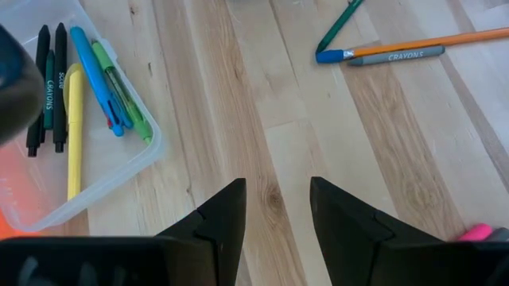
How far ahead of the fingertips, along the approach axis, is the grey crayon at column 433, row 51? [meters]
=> 0.156m
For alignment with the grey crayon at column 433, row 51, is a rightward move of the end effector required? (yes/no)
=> Yes
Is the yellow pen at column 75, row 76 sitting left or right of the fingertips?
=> Left
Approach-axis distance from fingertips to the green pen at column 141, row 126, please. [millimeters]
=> 133mm
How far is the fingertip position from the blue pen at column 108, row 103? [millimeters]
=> 206mm
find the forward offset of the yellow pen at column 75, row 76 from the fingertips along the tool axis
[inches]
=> 6.2in
